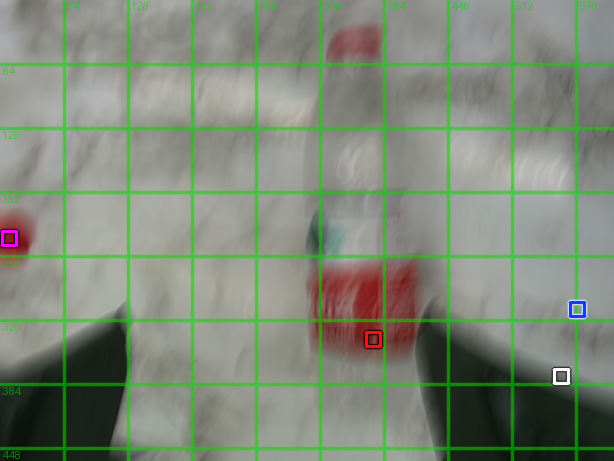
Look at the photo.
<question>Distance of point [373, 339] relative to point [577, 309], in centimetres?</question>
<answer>about 13.5 cm</answer>
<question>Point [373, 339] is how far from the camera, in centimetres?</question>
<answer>about 27.4 cm</answer>
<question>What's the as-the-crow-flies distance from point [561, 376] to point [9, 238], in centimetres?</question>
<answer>about 40.2 cm</answer>
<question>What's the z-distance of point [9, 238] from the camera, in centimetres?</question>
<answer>about 37.4 cm</answer>
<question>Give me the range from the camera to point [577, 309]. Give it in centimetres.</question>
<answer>about 30.9 cm</answer>
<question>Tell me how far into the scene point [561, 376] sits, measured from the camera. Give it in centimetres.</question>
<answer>about 31.4 cm</answer>
